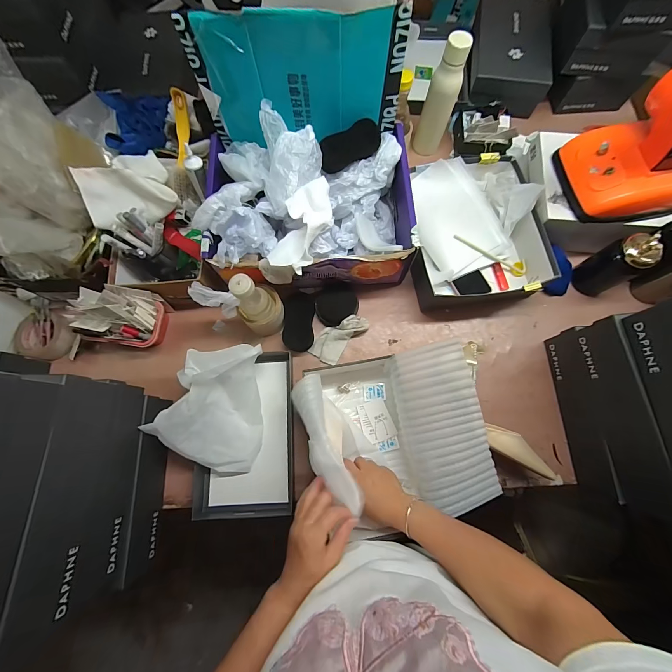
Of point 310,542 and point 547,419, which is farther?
point 547,419

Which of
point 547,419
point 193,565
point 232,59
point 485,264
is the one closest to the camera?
point 232,59

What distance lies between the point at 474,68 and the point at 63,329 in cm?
115.1

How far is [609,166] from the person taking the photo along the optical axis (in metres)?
0.558

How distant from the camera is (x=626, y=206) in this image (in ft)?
1.844

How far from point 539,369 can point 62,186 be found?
0.998 meters

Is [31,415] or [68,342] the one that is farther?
[68,342]

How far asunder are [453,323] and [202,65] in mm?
672

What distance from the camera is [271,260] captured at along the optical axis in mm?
530

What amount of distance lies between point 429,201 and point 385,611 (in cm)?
70.7

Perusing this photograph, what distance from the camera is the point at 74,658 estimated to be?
1.070 meters

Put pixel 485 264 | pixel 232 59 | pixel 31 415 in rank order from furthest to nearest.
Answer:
pixel 485 264
pixel 232 59
pixel 31 415

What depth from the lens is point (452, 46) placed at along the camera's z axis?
58.0 centimetres

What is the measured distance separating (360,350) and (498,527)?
2.035ft

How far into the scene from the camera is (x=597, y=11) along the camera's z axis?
0.630m

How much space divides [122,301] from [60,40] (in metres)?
0.581

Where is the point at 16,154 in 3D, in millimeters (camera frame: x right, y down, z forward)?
(-534, -304, 510)

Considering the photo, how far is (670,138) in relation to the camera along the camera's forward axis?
1.631 feet

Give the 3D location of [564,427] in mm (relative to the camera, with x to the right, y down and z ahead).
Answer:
(452, 182, 604)

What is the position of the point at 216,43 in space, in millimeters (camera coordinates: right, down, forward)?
(-191, -468, 487)

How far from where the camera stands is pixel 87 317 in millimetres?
607

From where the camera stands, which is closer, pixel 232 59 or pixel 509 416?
pixel 232 59

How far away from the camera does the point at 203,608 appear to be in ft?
3.835
